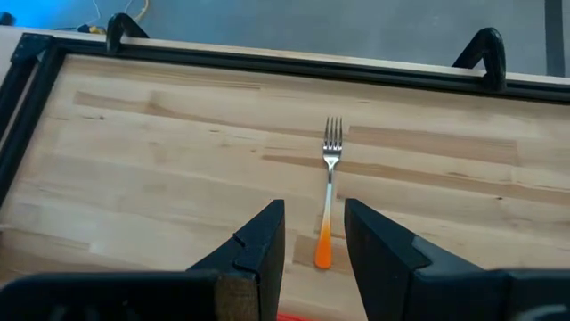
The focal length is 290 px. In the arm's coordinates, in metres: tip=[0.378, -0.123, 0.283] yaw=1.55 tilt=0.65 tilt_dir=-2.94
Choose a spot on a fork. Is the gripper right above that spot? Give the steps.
Fork: pixel (327, 196)
Where the gripper would land: (334, 233)
Gap right in the image ≈ -0.008 m
Gap up in the image ≈ 0.051 m
Image right, in the arm's axes = (cos(yaw), sin(yaw)) = (cos(1.55), sin(1.55)) = (0.021, 1.000)
Image up, in the arm's axes = (-sin(yaw), cos(yaw)) = (-1.000, 0.021)
Move = gap right × image right + gap up × image up = -0.008 × (0.021, 1.000) + 0.051 × (-1.000, 0.021) = (-0.051, -0.007) m
New position = tip + move = (0.378, -0.123) + (-0.051, -0.007) = (0.327, -0.130) m
Length of the move = √((-0.051)² + (-0.007)²) = 0.051 m
Lined up (within 0.02 m)? 0.051 ≥ 0.02, so no
